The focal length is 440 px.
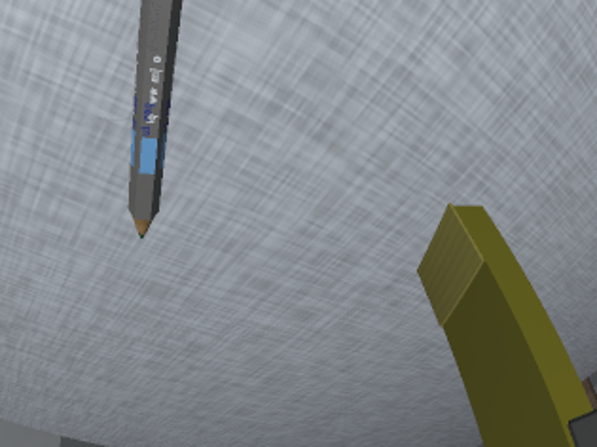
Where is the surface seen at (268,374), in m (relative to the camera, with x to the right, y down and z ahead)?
(-0.015, 0.089, 0.250)

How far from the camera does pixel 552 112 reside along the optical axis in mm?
157

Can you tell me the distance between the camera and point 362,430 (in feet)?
1.187

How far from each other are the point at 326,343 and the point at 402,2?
17.6 centimetres

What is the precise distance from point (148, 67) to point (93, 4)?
2.4cm

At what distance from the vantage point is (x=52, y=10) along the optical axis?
0.095m

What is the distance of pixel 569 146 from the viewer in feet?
0.566

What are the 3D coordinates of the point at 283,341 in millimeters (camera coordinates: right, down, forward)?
(-6, 62, 226)

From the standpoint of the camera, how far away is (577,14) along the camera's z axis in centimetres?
12.9

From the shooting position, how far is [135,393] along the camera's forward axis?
0.246m

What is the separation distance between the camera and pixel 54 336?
0.194 m

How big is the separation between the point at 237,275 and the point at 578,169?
0.551 feet

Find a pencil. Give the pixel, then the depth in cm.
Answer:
(154, 80), 10.7 cm

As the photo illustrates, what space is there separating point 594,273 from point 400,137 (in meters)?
0.216

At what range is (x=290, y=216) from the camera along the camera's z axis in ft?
0.541
